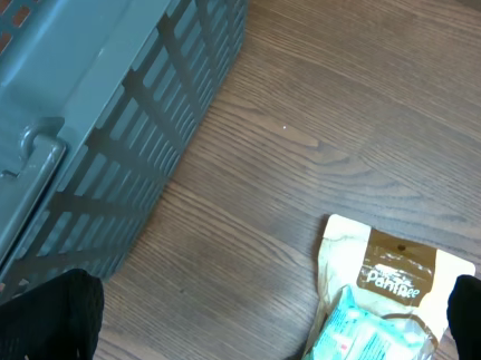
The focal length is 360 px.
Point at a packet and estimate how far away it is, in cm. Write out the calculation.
Position in the image: (387, 275)
Endpoints: (318, 288), (444, 330)
Size in the image = √((444 - 318)² + (330 - 288)²) = 133 px
True size ≈ 12.5 cm
Distance from the camera = focal length · true size / size in the image = 360 · 12.5 / 133 = 33.8 cm
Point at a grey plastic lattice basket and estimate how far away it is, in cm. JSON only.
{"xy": [75, 52], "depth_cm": 42.0}
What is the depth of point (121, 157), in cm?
22.1
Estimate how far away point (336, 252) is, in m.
0.363
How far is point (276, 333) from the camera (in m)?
0.380
